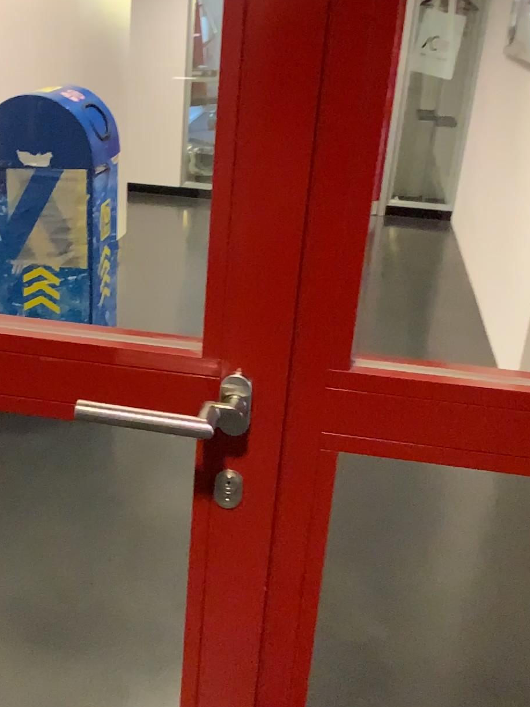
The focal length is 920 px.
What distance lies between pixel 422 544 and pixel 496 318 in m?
1.45

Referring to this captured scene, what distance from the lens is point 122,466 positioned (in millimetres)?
3007

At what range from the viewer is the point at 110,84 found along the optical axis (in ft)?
16.1

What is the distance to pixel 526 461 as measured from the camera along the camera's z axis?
3.08 feet

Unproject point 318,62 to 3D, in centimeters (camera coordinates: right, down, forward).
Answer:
(5, -26, 85)

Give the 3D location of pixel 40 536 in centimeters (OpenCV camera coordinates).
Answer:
(-63, 52, 256)

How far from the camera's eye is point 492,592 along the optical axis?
2.51 m

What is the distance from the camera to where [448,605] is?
2.44 metres

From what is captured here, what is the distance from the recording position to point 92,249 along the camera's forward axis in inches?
123

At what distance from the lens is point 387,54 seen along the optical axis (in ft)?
2.71

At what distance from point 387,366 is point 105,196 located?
2.30 m

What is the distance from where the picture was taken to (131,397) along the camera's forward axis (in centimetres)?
97

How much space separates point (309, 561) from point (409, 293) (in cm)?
119

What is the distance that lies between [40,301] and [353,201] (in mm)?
2440

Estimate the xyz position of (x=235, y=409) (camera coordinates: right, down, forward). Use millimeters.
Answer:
(-30, 58, 949)

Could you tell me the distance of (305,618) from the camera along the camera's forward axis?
1065mm

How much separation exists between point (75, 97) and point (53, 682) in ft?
6.53
